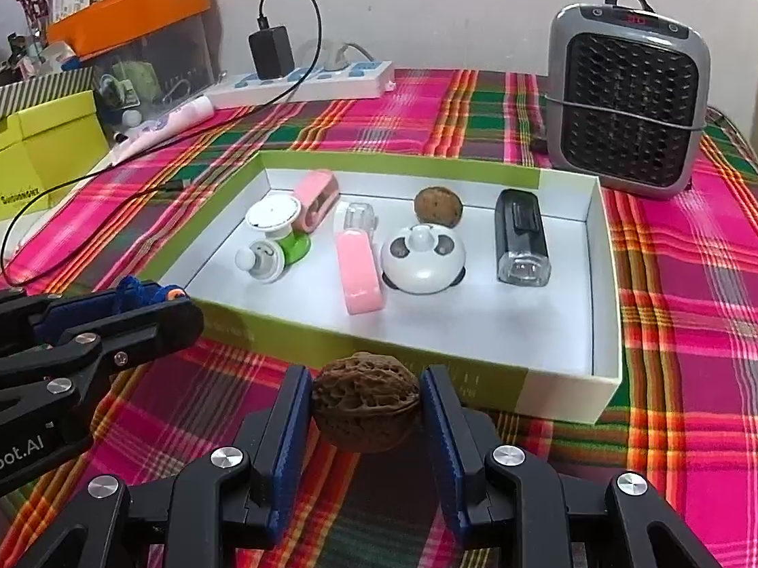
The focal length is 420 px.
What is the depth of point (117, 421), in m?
0.184
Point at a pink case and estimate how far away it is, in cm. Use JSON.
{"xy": [357, 267], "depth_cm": 20.9}
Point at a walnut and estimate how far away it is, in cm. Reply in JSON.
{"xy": [365, 411], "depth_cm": 10.5}
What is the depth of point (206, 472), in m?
0.072
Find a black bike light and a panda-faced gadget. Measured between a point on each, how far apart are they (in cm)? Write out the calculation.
Black bike light: at (521, 238), depth ~ 21.1 cm
Panda-faced gadget: at (423, 258), depth ~ 21.5 cm
Offset across the image ~ 5.4 cm
Depth offset = 21.5 - 21.1 = 0.4 cm
Distance = sqrt(offset across the image**2 + depth offset**2) = sqrt(5.4**2 + 0.4**2) = 5.4 cm
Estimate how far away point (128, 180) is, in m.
0.396
